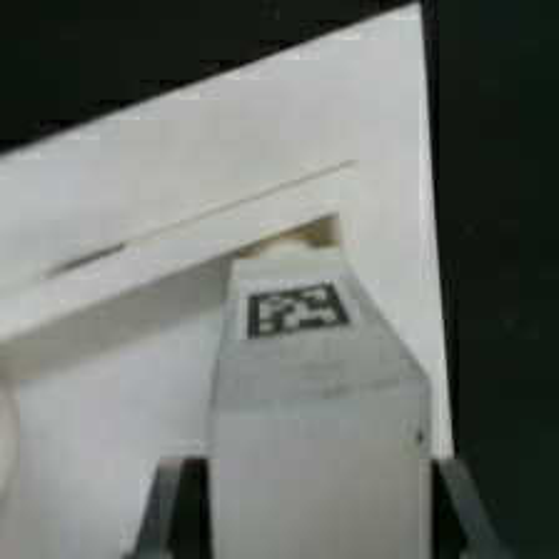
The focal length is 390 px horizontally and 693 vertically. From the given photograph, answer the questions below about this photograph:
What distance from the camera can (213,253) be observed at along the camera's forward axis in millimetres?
118

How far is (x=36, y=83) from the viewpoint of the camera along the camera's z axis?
0.458 ft

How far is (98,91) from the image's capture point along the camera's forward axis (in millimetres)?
140

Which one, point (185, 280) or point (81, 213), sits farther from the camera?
point (185, 280)

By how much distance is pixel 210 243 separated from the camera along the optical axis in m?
0.12

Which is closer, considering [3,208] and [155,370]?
[3,208]

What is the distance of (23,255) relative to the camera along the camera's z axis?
12.1 cm

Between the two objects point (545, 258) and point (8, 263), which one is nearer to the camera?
point (8, 263)

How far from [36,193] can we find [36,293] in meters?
0.02

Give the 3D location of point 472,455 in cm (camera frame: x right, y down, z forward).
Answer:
(7.4, 4.0, 15.5)

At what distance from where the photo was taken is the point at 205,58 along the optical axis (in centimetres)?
13.8

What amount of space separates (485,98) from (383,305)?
0.06m

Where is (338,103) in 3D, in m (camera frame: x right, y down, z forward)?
(0.015, -0.027, 0.111)

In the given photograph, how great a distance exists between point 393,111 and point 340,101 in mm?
15

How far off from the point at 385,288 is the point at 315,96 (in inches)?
1.49

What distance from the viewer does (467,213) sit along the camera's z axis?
0.14m

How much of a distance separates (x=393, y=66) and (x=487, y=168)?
5.4 cm

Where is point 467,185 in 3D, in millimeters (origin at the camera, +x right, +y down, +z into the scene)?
(66, -18, 142)

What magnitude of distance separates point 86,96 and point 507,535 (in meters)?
0.19

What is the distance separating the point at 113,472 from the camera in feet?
0.52

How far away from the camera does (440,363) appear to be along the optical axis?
121mm
